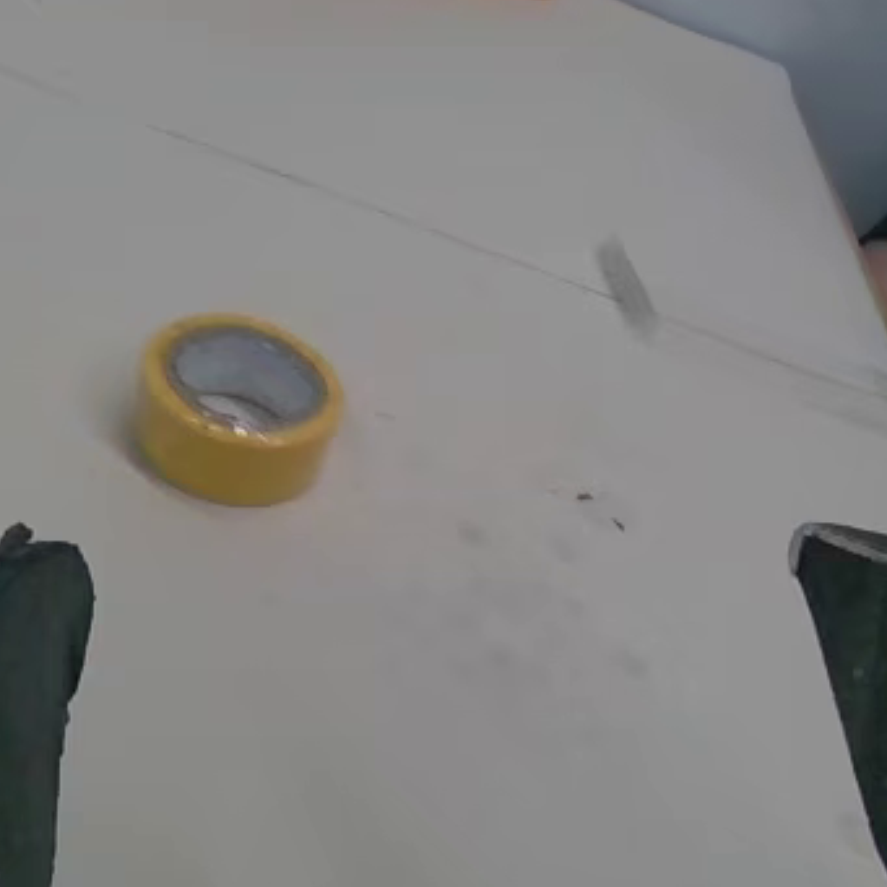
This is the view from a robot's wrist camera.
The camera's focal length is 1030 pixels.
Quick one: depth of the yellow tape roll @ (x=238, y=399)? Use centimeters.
24.7 cm

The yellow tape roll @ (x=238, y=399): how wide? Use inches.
1.8 in

